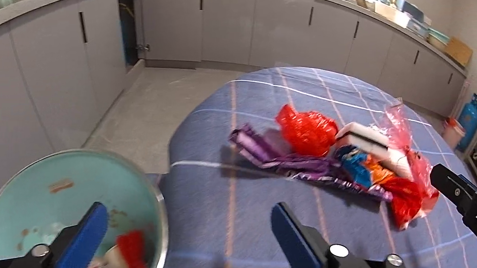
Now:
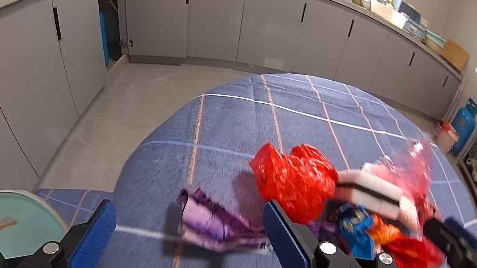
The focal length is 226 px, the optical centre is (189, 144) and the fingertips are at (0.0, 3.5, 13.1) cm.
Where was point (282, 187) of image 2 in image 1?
[298, 128]
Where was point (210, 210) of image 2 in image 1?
[254, 140]
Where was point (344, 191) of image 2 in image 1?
[343, 139]
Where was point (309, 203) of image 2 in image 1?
[318, 139]
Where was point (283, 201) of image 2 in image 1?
[300, 138]
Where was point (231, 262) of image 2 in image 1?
[269, 182]
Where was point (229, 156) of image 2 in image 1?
[259, 119]
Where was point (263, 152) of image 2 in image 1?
[283, 110]
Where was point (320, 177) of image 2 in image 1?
[324, 124]
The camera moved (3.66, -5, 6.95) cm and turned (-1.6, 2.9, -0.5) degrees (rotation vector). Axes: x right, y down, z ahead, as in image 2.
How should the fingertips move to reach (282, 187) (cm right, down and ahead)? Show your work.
In image 1: (298, 128)
Lens distortion: too large to triangulate
Depth by eye ≈ 14.2 cm
Right of the camera ≈ 6.3 cm
Down from the camera ≈ 2.9 cm
Offset = (right, down, depth) - fingertips = (6.3, 2.9, 14.2) - (0.0, 3.5, 13.1) = (6.3, -0.6, 1.1) cm
Between the fingers? no
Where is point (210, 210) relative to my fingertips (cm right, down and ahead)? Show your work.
In image 1: (254, 140)
Lens distortion: small
With the camera's turn undone = (254, 140) rotated by (1.6, -2.9, 0.5) degrees = (242, 134)
Shift in y = 134 - 210 = -76 px
Pixels from centre = 134 - 144 = -10 px
Depth = (focal length * move down - pixels from centre * move ahead) / shift = (226 * (-5) - (-10) * 6.95) / (-76) = (-1130 - (-69.5)) / (-76) = -1060.5 / (-76) = 14.0 cm
Right of the camera ≈ 1.4 cm
Down from the camera ≈ 4.2 cm
Offset = (right, down, depth) - fingertips = (1.4, 4.2, 14.0) - (0.0, 3.5, 13.1) = (1.4, 0.7, 0.9) cm
Between the fingers? maybe
